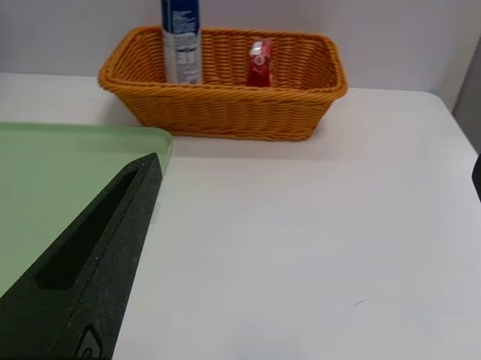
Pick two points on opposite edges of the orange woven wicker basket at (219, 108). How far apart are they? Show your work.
True size ≈ 28.2 cm
Opposite edges: (98, 77), (346, 89)
Size in pixels = sqrt((346 - 98)^2 + (89 - 77)^2) = 248 px
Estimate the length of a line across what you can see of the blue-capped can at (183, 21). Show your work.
True size ≈ 4.4 cm
Opposite edges: (162, 22), (198, 21)
Size in pixels = sqrt((198 - 162)^2 + (22 - 21)^2) = 36 px
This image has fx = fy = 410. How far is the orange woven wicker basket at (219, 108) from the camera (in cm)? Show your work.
Depth = focal length * true size / size in pixels = 410 * 28.2 / 248 = 46.6 cm
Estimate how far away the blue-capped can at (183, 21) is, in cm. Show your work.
Depth = focal length * true size / size in pixels = 410 * 4.4 / 36 = 50.1 cm
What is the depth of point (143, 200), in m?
0.103
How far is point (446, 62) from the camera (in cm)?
64.9
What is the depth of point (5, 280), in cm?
34.8
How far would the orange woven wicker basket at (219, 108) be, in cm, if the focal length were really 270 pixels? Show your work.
Depth = focal length * true size / size in pixels = 270 * 28.2 / 248 = 30.7 cm
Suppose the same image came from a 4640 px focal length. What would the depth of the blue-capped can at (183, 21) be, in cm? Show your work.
Depth = focal length * true size / size in pixels = 4640 * 4.4 / 36 = 567.1 cm
